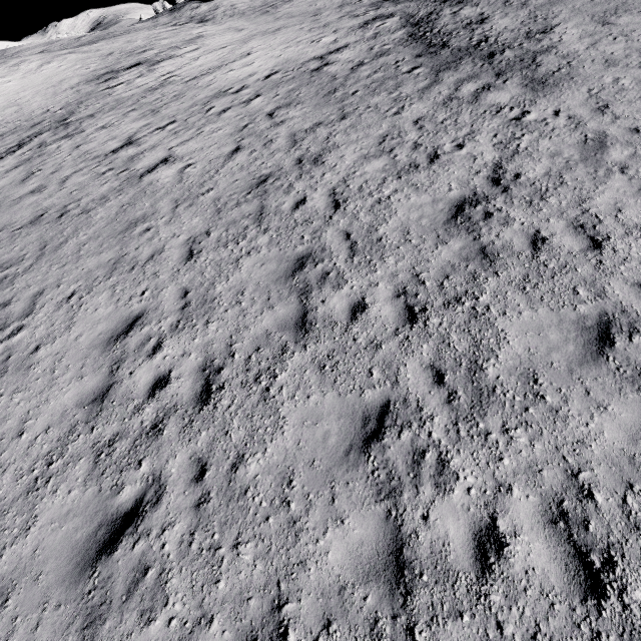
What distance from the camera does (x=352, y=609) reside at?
148 inches

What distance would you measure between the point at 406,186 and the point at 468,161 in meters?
1.97

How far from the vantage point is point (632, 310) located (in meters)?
5.52

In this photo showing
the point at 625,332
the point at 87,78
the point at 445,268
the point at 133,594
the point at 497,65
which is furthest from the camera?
the point at 87,78

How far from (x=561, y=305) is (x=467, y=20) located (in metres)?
18.5

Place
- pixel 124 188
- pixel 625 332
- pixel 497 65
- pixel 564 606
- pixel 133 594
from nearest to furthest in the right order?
pixel 564 606
pixel 133 594
pixel 625 332
pixel 124 188
pixel 497 65

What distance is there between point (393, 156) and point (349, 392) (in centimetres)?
766

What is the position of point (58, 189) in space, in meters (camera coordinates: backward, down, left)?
(-11.84, -4.83, 9.67)

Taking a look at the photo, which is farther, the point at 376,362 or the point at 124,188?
the point at 124,188

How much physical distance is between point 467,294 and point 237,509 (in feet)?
17.9

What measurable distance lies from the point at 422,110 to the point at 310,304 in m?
9.00

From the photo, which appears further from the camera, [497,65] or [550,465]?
[497,65]

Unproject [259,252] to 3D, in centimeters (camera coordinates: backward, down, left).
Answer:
(-802, -169, 152)

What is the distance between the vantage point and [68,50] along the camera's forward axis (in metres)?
23.9

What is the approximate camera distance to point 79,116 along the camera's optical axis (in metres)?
16.4

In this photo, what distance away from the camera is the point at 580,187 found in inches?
298

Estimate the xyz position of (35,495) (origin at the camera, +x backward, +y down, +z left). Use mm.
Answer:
(-5242, 2859, 4661)

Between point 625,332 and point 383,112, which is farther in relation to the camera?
point 383,112

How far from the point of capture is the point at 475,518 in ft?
13.5

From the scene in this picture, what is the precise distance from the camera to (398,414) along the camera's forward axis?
5082 millimetres

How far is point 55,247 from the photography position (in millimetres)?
9586

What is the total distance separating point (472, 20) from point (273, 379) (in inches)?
824

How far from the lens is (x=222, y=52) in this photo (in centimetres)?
2036
